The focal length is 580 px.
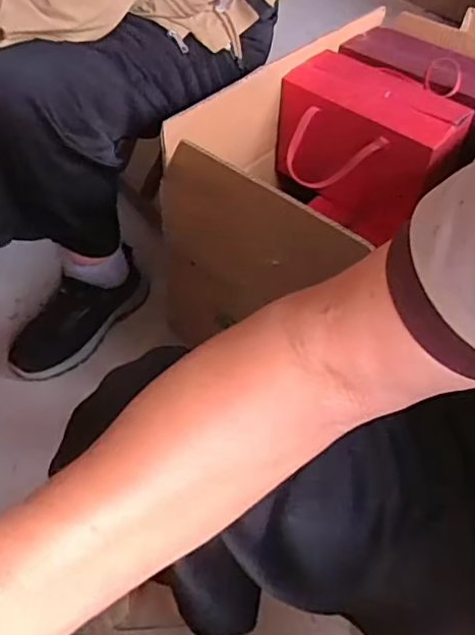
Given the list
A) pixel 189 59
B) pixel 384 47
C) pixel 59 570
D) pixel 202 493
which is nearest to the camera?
pixel 59 570

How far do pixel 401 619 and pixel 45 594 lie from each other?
28.9 cm

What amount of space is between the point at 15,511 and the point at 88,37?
0.547 m

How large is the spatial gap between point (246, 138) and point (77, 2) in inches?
14.53

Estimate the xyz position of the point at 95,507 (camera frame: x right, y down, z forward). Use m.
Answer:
(-0.065, 0.081, 0.289)

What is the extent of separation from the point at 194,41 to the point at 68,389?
22.12 inches

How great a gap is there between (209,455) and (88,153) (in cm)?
48.3

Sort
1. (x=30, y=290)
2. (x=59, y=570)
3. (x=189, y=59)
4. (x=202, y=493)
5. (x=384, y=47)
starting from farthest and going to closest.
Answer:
(x=30, y=290)
(x=384, y=47)
(x=189, y=59)
(x=202, y=493)
(x=59, y=570)

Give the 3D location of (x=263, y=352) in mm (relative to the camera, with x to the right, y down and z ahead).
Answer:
(14, 15, 328)

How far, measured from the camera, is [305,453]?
1.157 ft

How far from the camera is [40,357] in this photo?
3.081 feet

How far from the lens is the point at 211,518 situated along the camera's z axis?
323mm

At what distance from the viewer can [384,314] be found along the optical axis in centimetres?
29.6

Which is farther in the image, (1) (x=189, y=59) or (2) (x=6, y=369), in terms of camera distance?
(2) (x=6, y=369)

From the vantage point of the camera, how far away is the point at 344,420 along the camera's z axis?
0.363 metres

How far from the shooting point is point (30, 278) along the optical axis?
1092mm

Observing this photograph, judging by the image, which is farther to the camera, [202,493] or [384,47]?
[384,47]

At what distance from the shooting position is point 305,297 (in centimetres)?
34.5

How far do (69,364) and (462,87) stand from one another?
746 mm

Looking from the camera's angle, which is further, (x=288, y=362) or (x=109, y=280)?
(x=109, y=280)

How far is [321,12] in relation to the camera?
180.8cm

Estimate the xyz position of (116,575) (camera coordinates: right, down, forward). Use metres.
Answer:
(-0.056, 0.113, 0.298)

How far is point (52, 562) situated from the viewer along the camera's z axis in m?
0.279
